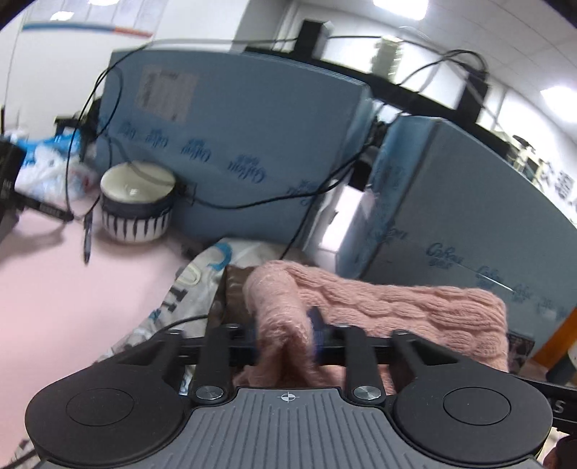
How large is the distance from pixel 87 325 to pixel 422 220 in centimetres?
39.0

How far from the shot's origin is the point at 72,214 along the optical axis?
0.33 metres

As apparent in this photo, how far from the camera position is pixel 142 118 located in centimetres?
35.4

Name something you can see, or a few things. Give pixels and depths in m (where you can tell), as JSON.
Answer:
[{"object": "striped bowl", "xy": [135, 204], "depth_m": 0.312}, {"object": "brown garment", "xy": [231, 289], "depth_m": 0.246}, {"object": "pink cable-knit sweater", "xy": [397, 299]}]

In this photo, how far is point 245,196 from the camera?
1.112 feet

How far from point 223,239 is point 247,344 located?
0.26m

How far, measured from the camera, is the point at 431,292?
0.18 metres

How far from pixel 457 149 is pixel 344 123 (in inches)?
5.05

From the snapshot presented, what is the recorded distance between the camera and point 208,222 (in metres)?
0.37

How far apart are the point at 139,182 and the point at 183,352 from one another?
34.0 cm

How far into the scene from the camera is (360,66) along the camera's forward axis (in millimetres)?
3135

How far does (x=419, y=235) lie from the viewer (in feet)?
0.96

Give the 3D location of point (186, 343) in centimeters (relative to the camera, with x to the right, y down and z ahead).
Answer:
(-3.8, 3.5, 9.0)

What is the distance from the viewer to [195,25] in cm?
172.3

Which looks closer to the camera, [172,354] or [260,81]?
[172,354]

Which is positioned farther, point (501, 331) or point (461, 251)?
point (461, 251)

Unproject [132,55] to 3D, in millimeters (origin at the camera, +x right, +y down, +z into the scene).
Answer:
(-270, -331, 313)

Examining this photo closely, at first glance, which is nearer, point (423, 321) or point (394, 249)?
point (423, 321)
